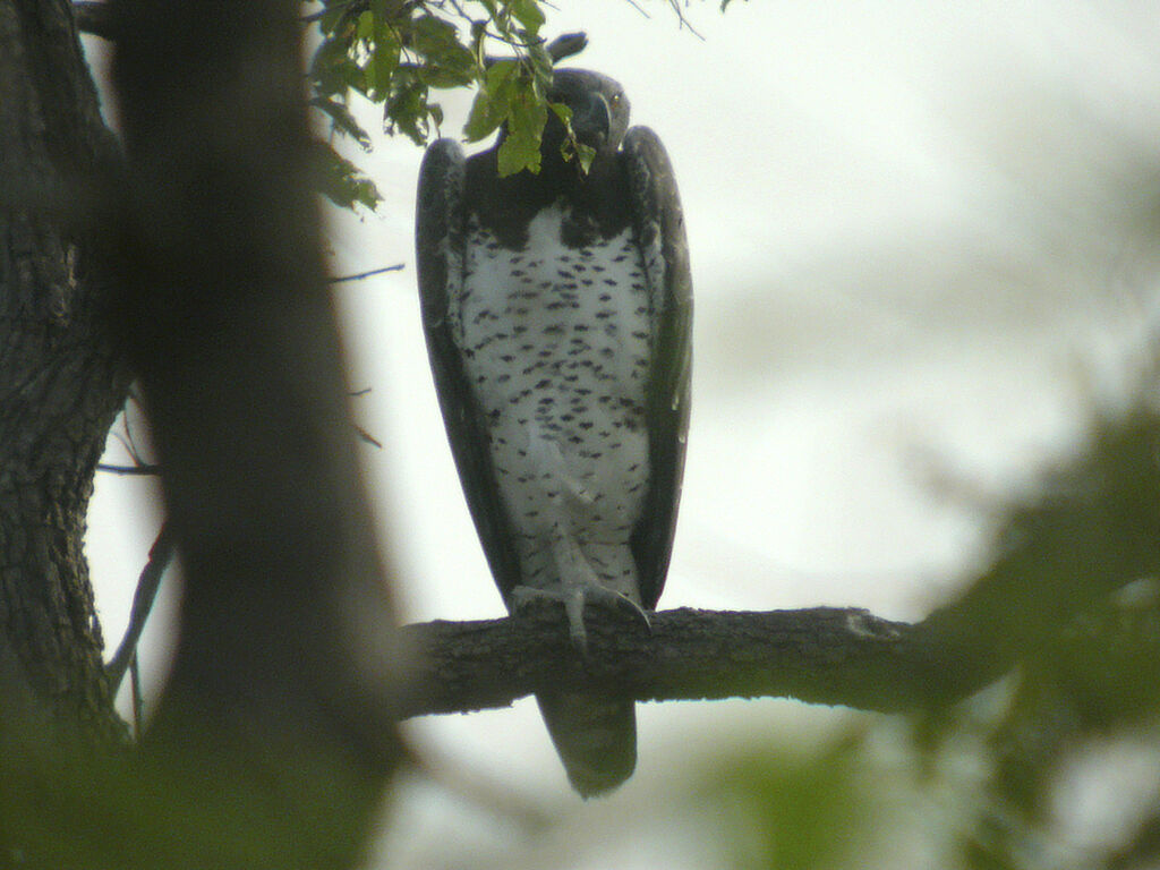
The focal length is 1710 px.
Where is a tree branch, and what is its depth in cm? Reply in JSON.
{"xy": [681, 662], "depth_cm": 190.0}
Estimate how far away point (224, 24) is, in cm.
119.6
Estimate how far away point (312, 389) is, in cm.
118.7
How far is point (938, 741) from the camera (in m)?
1.065
